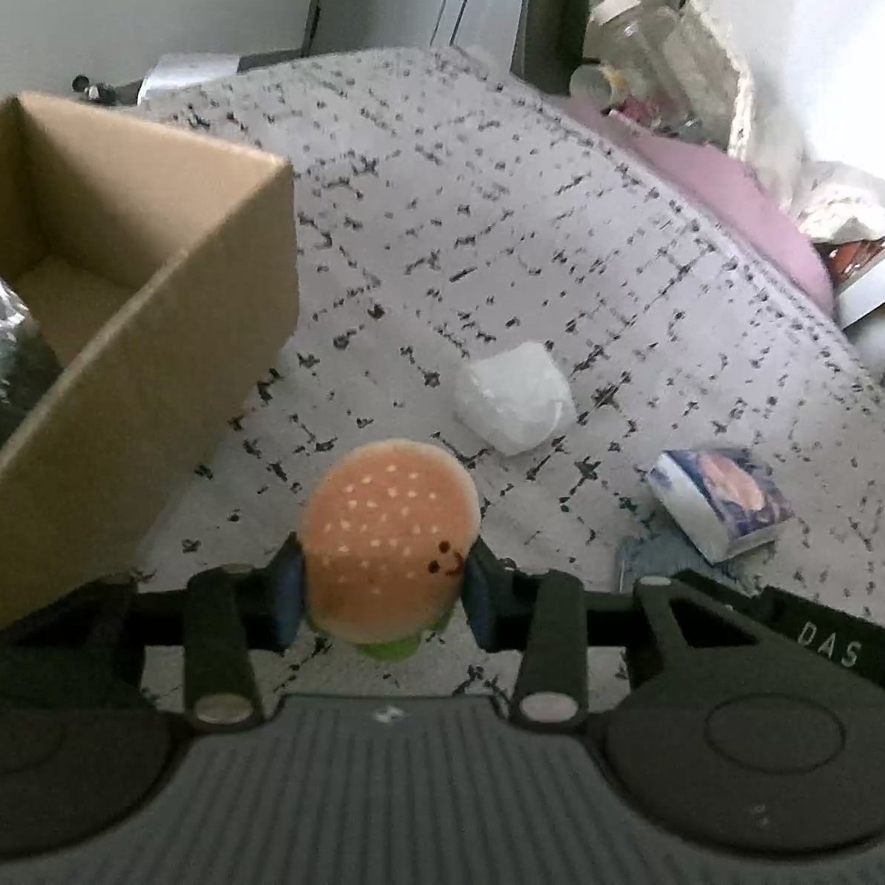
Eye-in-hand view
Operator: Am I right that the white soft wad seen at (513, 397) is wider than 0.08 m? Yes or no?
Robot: no
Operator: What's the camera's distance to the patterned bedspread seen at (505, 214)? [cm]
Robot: roughly 31.5 cm
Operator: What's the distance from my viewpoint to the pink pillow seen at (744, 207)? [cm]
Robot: roughly 41.9 cm
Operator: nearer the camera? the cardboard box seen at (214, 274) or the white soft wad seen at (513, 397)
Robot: the cardboard box
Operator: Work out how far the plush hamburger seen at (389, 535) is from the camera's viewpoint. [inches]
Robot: roughly 4.7 in
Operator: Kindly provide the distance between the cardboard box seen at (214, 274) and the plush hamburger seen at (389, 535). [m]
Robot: roughly 0.082 m
